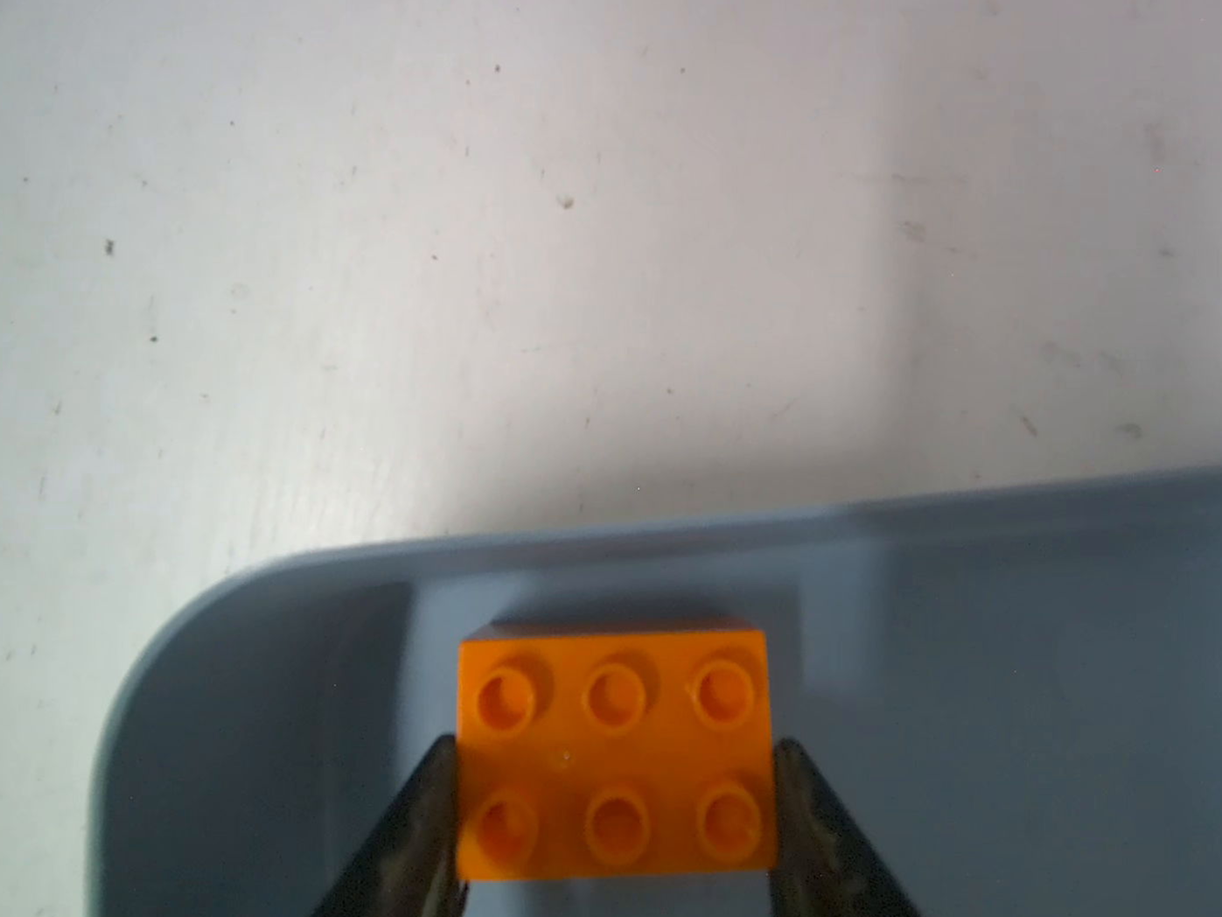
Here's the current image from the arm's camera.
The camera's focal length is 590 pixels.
[request] What is the depth value of the orange lego brick in centimeters? Reply in plain English.
[reply] It's roughly 8.4 centimetres from the lens.
[request] What is the longest measurement of the orange lego brick in centimeters? Reply in plain English.
[reply] Roughly 4.6 centimetres at its longest.
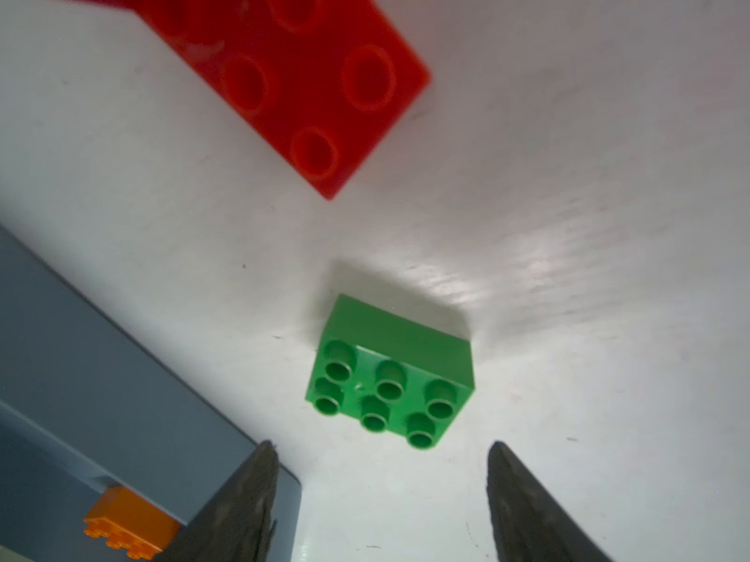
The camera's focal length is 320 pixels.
[request] What is the depth value of the green brick located at 391,371 in centimeters? Reply in plain English.
[reply] It's roughly 9.2 centimetres from the lens.
